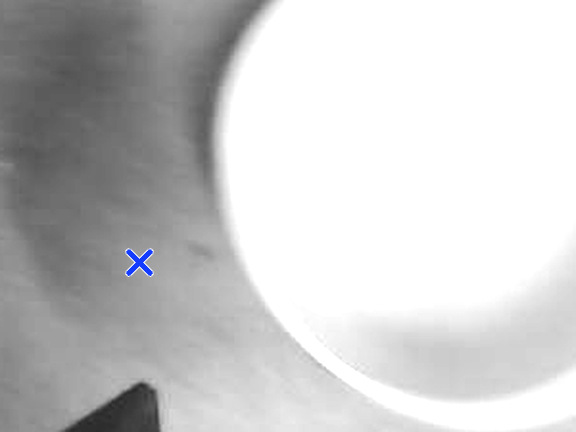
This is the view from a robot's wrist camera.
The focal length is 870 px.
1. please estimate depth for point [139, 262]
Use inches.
11.0 inches
